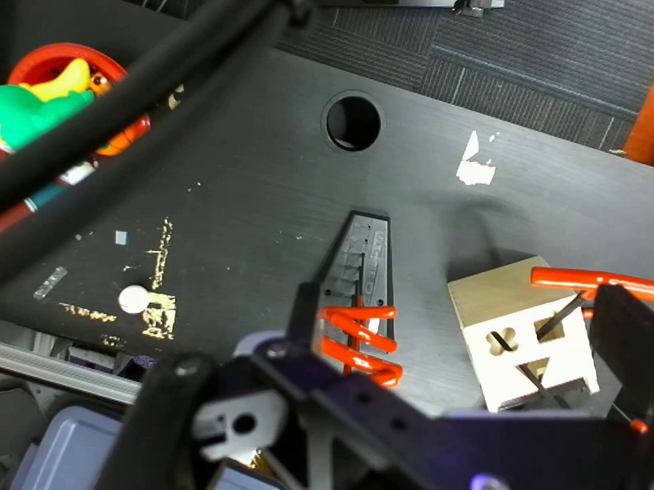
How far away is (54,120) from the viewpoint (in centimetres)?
56.2

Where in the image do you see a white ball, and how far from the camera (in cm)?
[134, 300], 76.4 cm

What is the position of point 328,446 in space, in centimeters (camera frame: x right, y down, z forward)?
(0.0, 3.9, 9.7)

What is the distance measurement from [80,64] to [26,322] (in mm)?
431

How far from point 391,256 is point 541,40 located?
926mm

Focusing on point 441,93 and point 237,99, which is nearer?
point 237,99

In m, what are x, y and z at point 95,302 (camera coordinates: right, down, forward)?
(-0.353, 0.088, 0.796)

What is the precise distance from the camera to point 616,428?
0.090 m

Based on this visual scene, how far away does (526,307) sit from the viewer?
588 millimetres

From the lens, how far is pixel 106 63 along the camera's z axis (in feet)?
2.067

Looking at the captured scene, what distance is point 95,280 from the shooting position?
0.782 m

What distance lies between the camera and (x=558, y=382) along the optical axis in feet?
2.037

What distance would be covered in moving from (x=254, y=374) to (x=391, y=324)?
65.2 cm

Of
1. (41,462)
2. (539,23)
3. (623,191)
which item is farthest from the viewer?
(539,23)

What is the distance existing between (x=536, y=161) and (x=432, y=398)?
405mm

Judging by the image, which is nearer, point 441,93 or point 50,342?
point 50,342

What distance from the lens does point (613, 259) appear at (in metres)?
0.700

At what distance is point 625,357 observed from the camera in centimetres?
13.2
